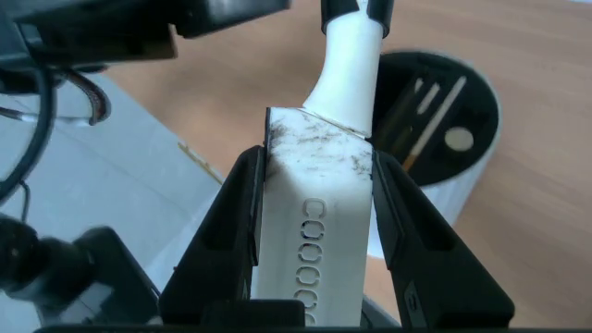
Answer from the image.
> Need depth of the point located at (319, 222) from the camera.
12 cm
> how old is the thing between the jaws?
Can't tell its age from the photo.
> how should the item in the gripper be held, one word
Firmly
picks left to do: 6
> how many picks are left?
There are 6 picks left.
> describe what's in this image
Black gripper jaws are around a white object with a row of oval marks, with a dark-topped container behind it on a brown surface and a pale area to the left.
